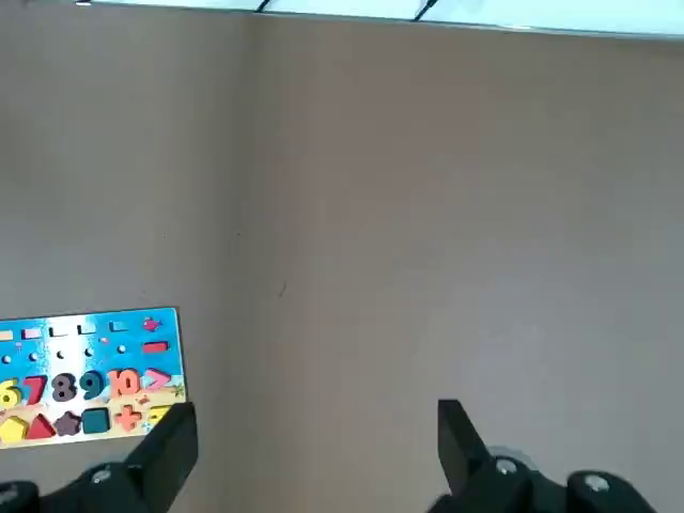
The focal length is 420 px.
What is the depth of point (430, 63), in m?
0.581
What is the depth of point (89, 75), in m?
0.561
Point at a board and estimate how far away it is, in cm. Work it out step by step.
Pixel: (91, 376)
Endpoints: (85, 315), (94, 439)
Apparent span = √((94 - 85)² + (439 - 315)²) = 124 px
Physical span ≈ 17.7 cm
Depth = focal length × physical span / apparent span = 420 × 17.7 / 124 = 60.0 cm
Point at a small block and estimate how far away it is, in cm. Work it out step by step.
Pixel: (96, 417)
Endpoints: (81, 421), (109, 421)
Apparent span = 109 - 81 = 28 px
Physical span ≈ 3.8 cm
Depth = focal length × physical span / apparent span = 420 × 3.8 / 28 = 57.0 cm
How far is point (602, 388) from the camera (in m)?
0.612
